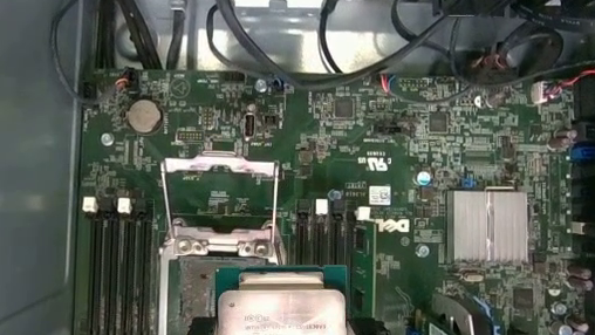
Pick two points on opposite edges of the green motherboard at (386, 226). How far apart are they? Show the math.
Physical size ≈ 29.9 cm
Edge pixels: (77, 226), (568, 226)
Apparent size = 568 - 77 = 491 px
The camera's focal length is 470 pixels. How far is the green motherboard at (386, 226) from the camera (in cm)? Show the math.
Depth = focal length · physical size / apparent size = 470 · 29.9 / 491 = 28.6 cm
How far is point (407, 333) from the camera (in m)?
0.277
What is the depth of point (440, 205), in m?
0.282
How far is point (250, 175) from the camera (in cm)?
28.5
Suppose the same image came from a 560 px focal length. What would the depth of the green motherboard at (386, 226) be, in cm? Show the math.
Depth = focal length · physical size / apparent size = 560 · 29.9 / 491 = 34.1 cm
